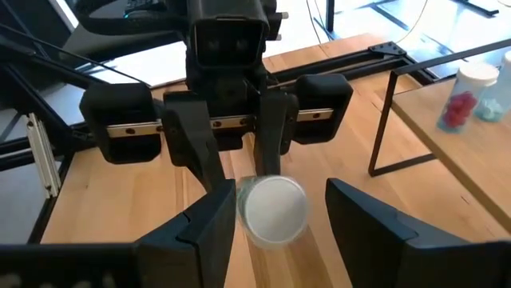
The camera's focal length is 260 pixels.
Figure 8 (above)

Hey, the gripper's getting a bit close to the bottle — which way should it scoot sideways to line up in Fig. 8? Right
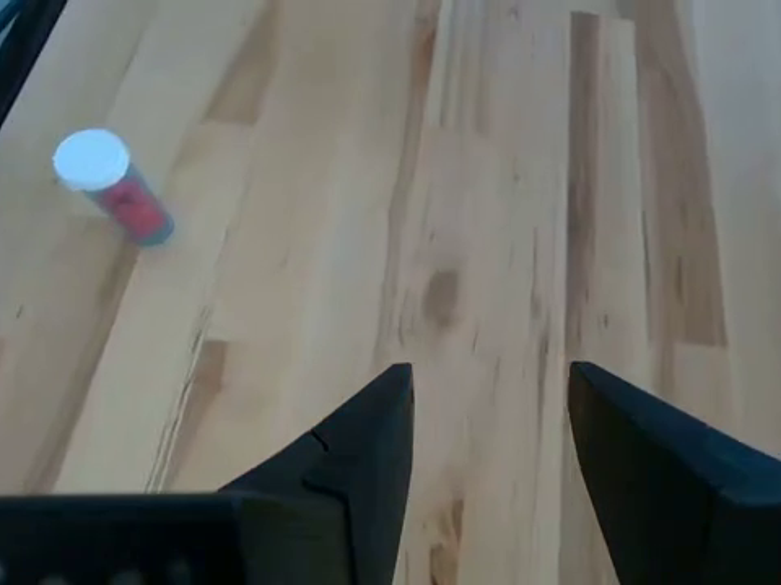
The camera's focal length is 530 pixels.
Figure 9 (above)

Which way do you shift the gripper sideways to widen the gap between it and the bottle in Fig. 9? Right
